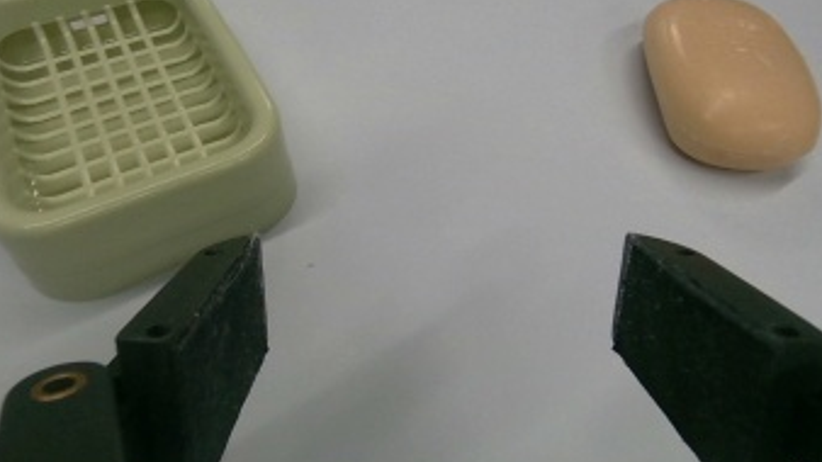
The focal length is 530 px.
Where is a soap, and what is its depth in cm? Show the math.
Position in the image: (730, 81)
Opposite edges: (657, 105), (803, 59)
Apparent size = √((803 − 657)² + (105 − 59)²) = 153 px
Actual size ≈ 5.6 cm
Distance from the camera = focal length × actual size ÷ apparent size = 530 × 5.6 ÷ 153 = 19.4 cm
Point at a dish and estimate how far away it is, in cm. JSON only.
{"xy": [261, 139], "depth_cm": 15.2}
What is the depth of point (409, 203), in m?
0.180
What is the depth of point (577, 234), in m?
0.175
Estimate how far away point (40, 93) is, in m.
0.183
